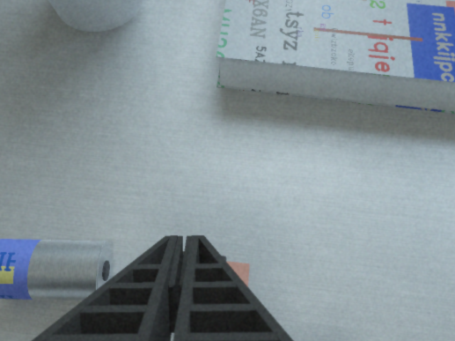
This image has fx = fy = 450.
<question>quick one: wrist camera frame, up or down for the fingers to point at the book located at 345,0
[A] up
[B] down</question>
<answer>[A]</answer>
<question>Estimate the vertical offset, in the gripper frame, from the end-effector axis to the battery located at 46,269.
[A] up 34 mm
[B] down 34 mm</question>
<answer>[B]</answer>
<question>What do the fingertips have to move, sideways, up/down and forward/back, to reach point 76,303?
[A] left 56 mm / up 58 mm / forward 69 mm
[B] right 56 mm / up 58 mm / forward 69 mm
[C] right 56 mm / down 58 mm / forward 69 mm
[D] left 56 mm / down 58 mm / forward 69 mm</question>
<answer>[D]</answer>
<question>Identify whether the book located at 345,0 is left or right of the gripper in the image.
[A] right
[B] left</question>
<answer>[A]</answer>
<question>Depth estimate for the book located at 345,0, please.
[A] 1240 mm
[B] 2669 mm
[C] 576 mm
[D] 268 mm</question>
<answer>[D]</answer>
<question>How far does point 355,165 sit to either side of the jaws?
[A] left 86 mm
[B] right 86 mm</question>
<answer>[B]</answer>
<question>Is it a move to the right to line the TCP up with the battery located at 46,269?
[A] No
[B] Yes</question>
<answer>[A]</answer>
